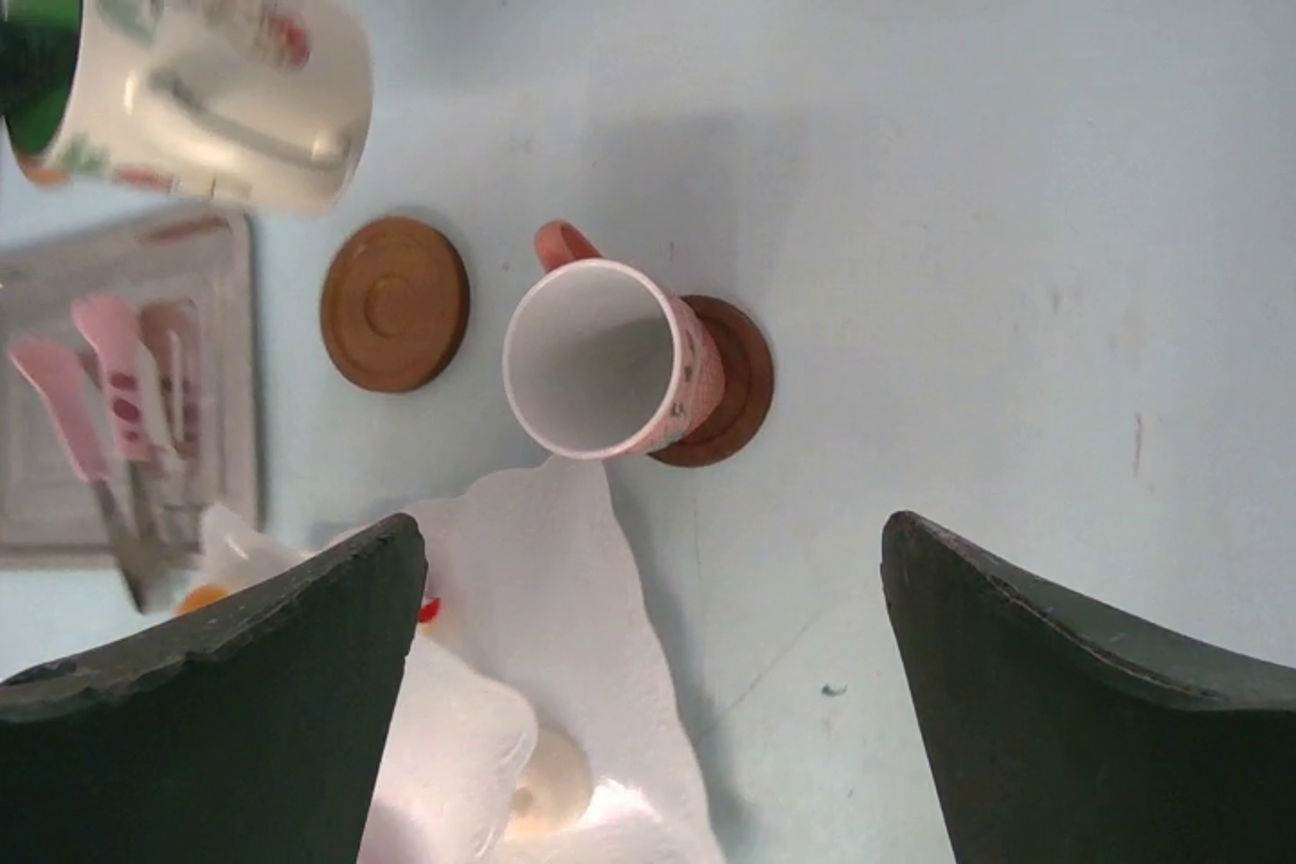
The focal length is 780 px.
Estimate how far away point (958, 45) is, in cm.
36.7
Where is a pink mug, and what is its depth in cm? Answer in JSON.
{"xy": [596, 359], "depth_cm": 37.2}
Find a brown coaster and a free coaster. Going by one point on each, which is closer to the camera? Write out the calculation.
Brown coaster: pixel (737, 386), depth: about 39.6 cm
Free coaster: pixel (398, 303), depth: about 48.4 cm
Compare the depths: 39.6 < 48.4
Answer: brown coaster
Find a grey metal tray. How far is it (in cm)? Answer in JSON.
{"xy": [227, 287], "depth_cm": 54.6}
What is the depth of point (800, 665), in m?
0.39
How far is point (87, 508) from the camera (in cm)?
60.2
